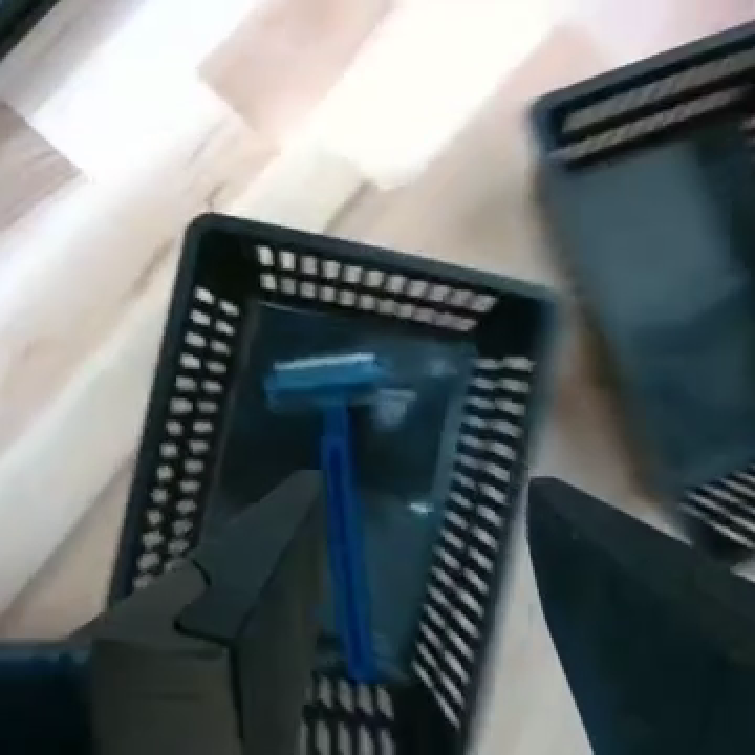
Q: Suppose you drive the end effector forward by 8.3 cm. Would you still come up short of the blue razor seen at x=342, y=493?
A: Yes
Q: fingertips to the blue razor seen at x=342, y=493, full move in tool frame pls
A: Left 1.9 cm, then down 6.7 cm, then forward 12.3 cm
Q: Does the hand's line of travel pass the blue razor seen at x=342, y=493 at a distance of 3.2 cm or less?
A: No
